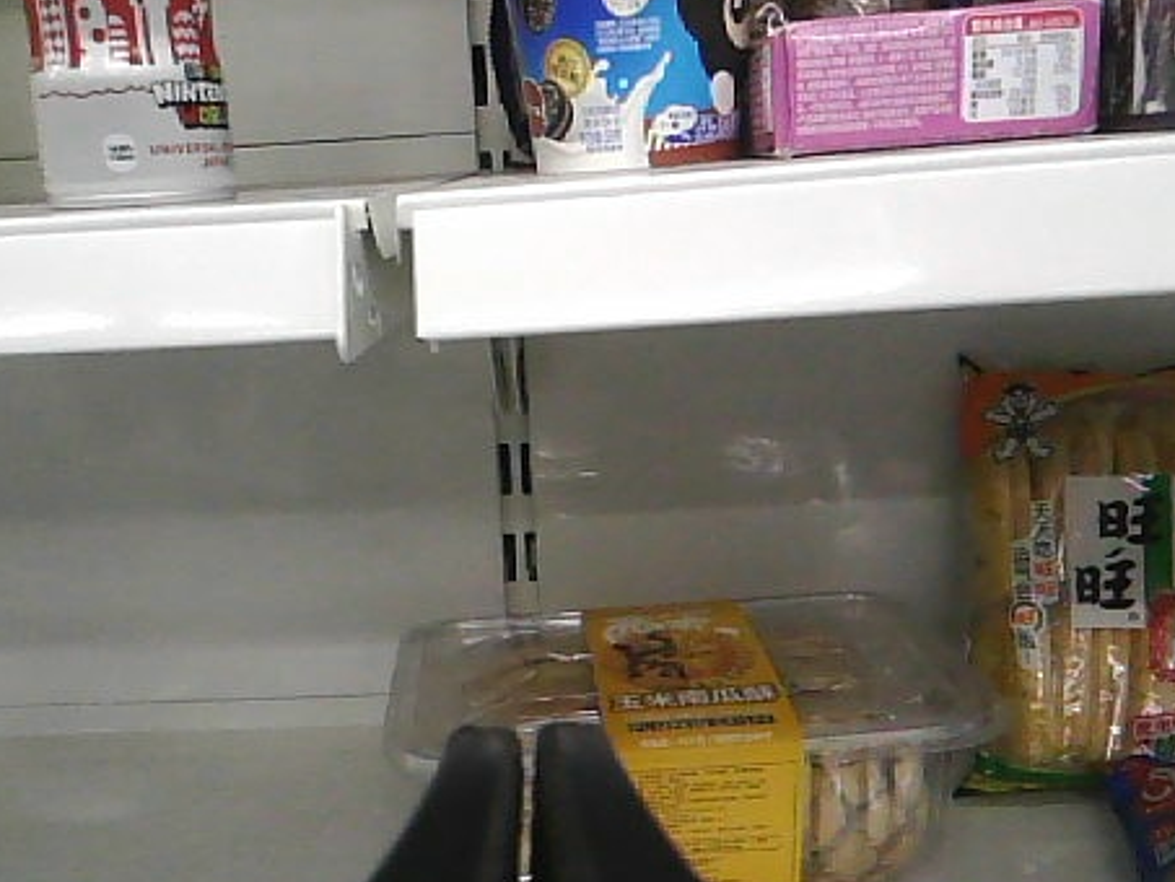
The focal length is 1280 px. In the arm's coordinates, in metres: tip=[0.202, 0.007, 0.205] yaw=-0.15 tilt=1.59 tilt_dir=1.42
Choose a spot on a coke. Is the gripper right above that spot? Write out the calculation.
Coke: pixel (123, 50)
Spot straight below the gripper: below the image
Gap right in the image ≈ -0.099 m
Gap up in the image ≈ 0.252 m
Image right, in the arm's axes = (cos(yaw), sin(yaw)) = (cos(-0.15), sin(-0.15)) = (0.989, -0.149)
Image up, in the arm's axes = (-sin(yaw), cos(yaw)) = (0.149, 0.989)
Move = gap right · image right + gap up · image up = -0.099 · (0.989, -0.149) + 0.252 · (0.149, 0.989) = (-0.060, 0.264) m
Target = tip + move = (0.202, 0.007) + (-0.060, 0.264) = (0.142, 0.271) m
Length of the move = √((-0.060)² + 0.264²) = 0.271 m
Lined up (within 0.02 m)? 0.271 ≥ 0.02, so no
